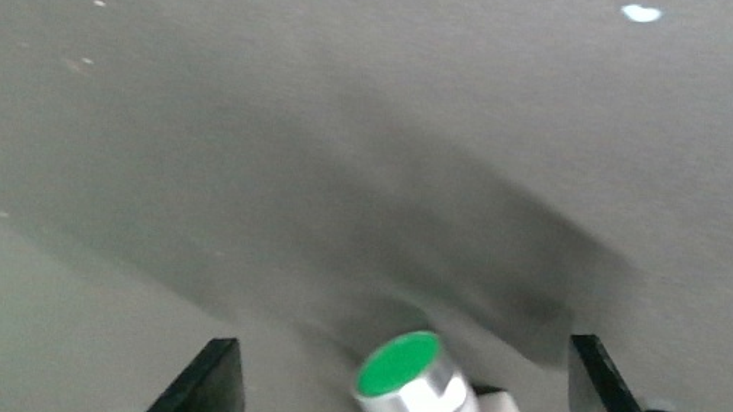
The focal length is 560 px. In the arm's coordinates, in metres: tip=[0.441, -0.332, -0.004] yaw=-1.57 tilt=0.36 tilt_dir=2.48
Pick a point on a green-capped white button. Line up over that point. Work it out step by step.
Green-capped white button: at (411, 380)
Spot straight below the gripper: (407, 373)
Gap right in the picture ~ 0.007 m
Gap up in the picture ~ 0.016 m
Picture right, in the arm's axes = (cos(yaw), sin(yaw)) = (cos(-1.57), sin(-1.57)) = (0.001, -1.000)
Picture up, in the arm's axes = (-sin(yaw), cos(yaw)) = (1.000, 0.001)
Move = gap right * picture right + gap up * picture up = 0.007 * (0.001, -1.000) + 0.016 * (1.000, 0.001) = (0.016, -0.007) m
Target = tip + move = (0.441, -0.332) + (0.016, -0.007) = (0.457, -0.339) m
Distance to move = sqrt(0.016**2 + (-0.007)**2) = 0.017 m
Lined up before moving (within 0.02 m)? 0.017 < 0.02, so yes
